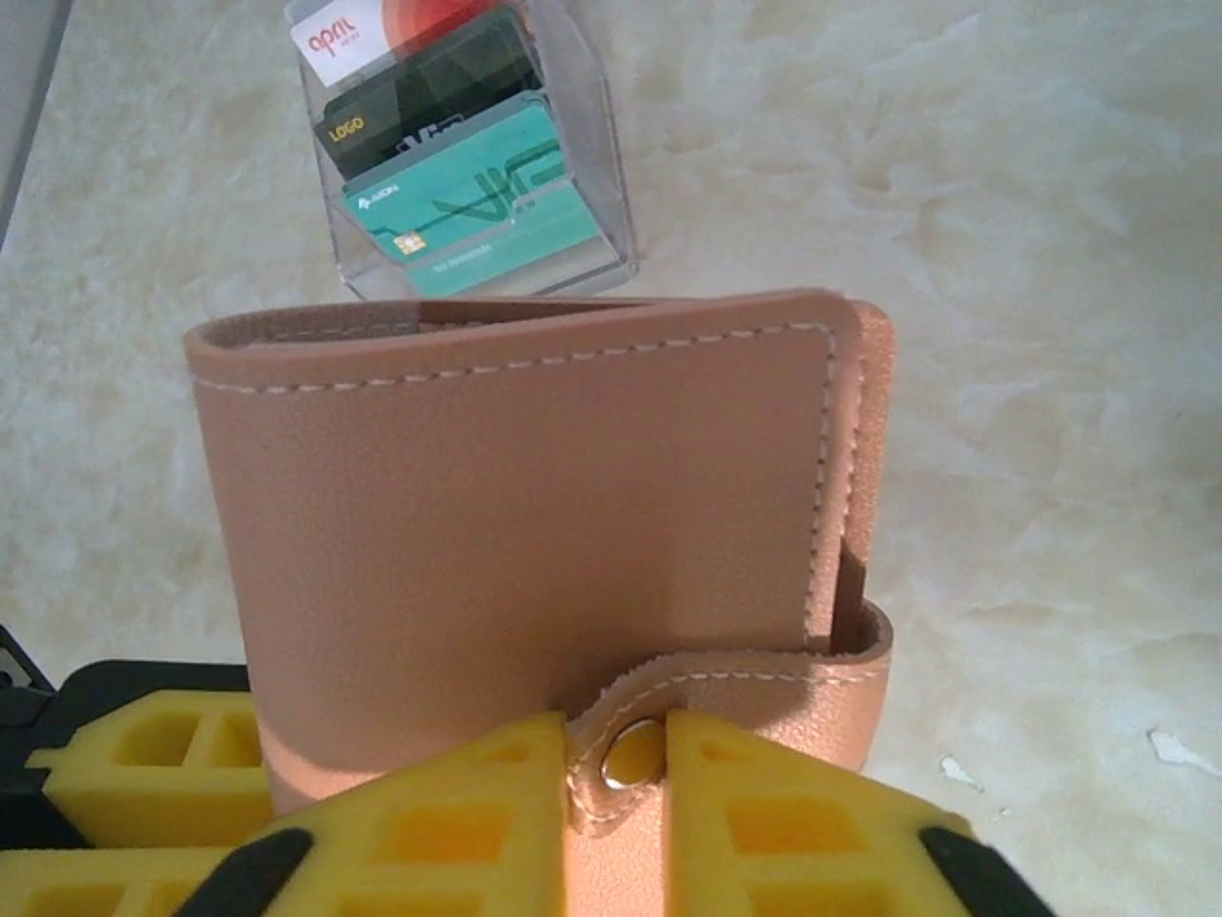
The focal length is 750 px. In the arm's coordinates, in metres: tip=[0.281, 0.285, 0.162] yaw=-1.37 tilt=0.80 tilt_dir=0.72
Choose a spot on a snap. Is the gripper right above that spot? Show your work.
Snap: pixel (634, 751)
Spot straight below the gripper: (616, 750)
Gap right in the picture ≈ 0.004 m
Gap up in the picture ≈ 0.000 m
Picture right, in the arm's axes = (cos(yaw), sin(yaw)) = (cos(-1.37), sin(-1.37)) = (0.199, -0.980)
Picture up, in the arm's axes = (-sin(yaw), cos(yaw)) = (0.980, 0.199)
Move = gap right × picture right + gap up × picture up = 0.004 × (0.199, -0.980) + 0.000 × (0.980, 0.199) = (0.001, -0.004) m
New position = tip + move = (0.281, 0.285) + (0.001, -0.004) = (0.282, 0.281) m
Length of the move = √(0.001² + (-0.004)²) = 0.004 m
Lined up (within 0.02 m)? 0.004 < 0.02, so yes
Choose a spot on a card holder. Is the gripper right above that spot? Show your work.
Card holder: pixel (518, 497)
Spot straight below the gripper: (616, 750)
Gap right in the picture ≈ 0.000 m
Gap up in the picture ≈ 0.027 m
Picture right, in the arm's axes = (cos(yaw), sin(yaw)) = (cos(-1.37), sin(-1.37)) = (0.199, -0.980)
Picture up, in the arm's axes = (-sin(yaw), cos(yaw)) = (0.980, 0.199)
Move = gap right × picture right + gap up × picture up = 0.000 × (0.199, -0.980) + 0.027 × (0.980, 0.199) = (0.026, 0.005) m
New position = tip + move = (0.281, 0.285) + (0.026, 0.005) = (0.307, 0.290) m
Length of the move = √(0.026² + 0.005²) = 0.026 m
Lined up (within 0.02 m)? 0.026 ≥ 0.02, so no
